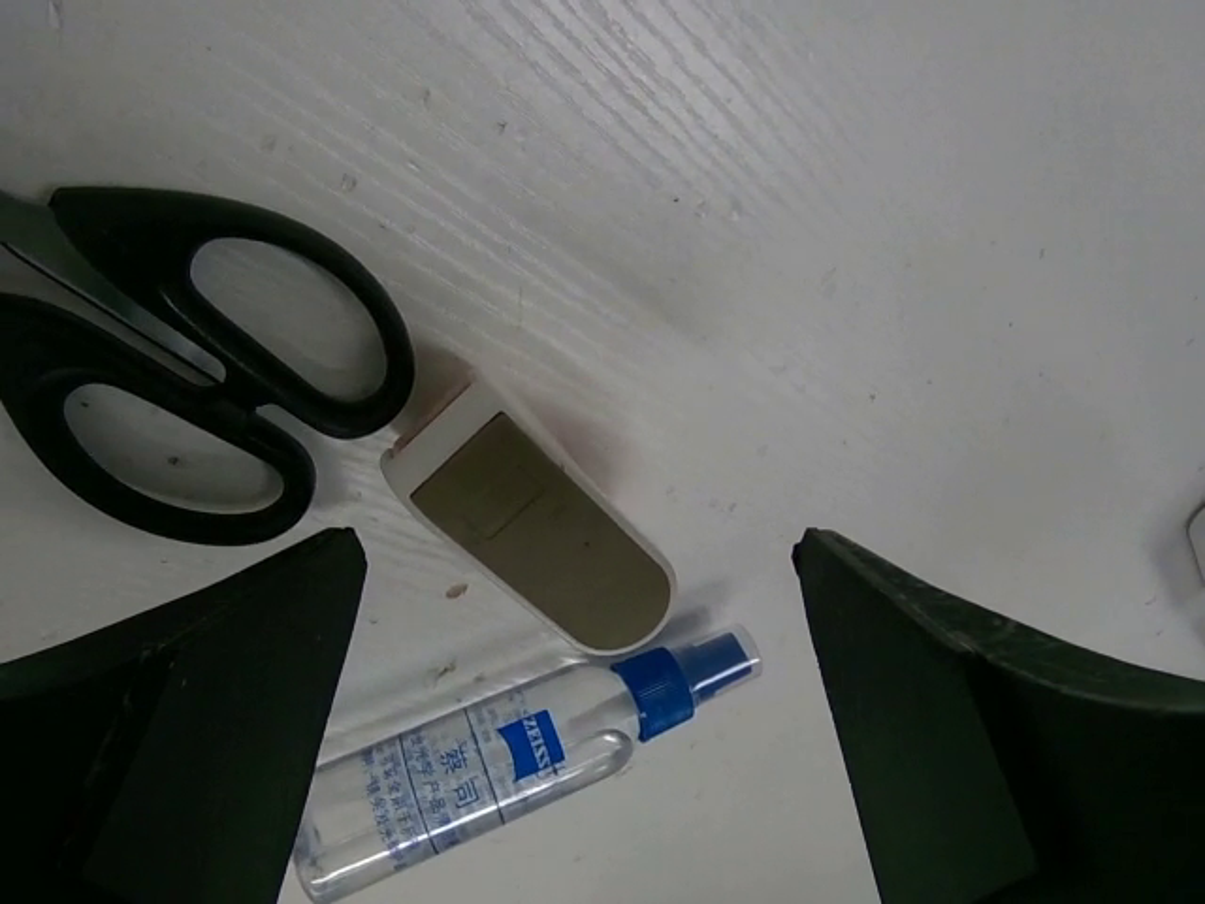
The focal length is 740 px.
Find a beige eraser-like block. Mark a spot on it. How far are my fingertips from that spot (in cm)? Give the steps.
Where the fingertips would meet: at (578, 543), depth ≈ 14.9 cm
Beige eraser-like block: at (537, 533), depth ≈ 14.1 cm
Forward = object depth − fingertip depth = 14.1 − 14.9 = -0.8 cm
Right of the fingertips ≈ -0.8 cm
Down from the fingertips ≈ -0.3 cm
Straight-line distance = √(forward² + right² + down²) = √((-0.8)² + (-0.8)² + (-0.3)²) = 1.2 cm
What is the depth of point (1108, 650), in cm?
37.5
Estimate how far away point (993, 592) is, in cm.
29.5
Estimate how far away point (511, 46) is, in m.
0.128
